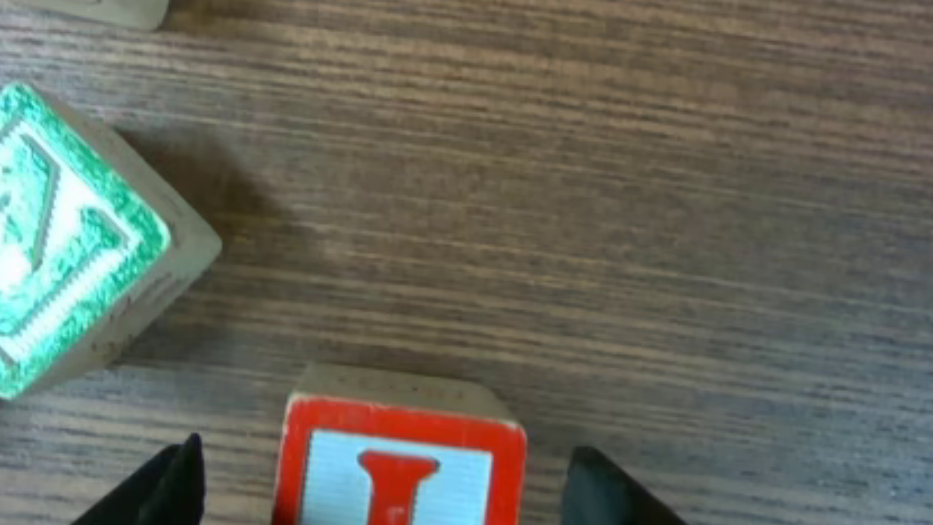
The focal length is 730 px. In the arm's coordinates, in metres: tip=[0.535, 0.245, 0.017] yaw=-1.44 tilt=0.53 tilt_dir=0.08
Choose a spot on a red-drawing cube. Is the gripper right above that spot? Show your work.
Red-drawing cube: pixel (402, 443)
Where the gripper would land: (382, 482)
Gap right in the picture: about 0.002 m
Gap up in the picture: about 0.007 m
Picture right, in the arm's axes = (cos(yaw), sin(yaw)) = (cos(-1.44), sin(-1.44)) = (0.130, -0.991)
Picture up, in the arm's axes = (-sin(yaw), cos(yaw)) = (0.991, 0.130)
Move = gap right * picture right + gap up * picture up = 0.002 * (0.130, -0.991) + 0.007 * (0.991, 0.130) = (0.007, -0.001) m
Target = tip + move = (0.535, 0.245) + (0.007, -0.001) = (0.542, 0.244) m
Distance to move = sqrt(0.007^2 + (-0.001)^2) = 0.007 m
Lined up (within 0.02 m)? 0.007 < 0.02, so yes
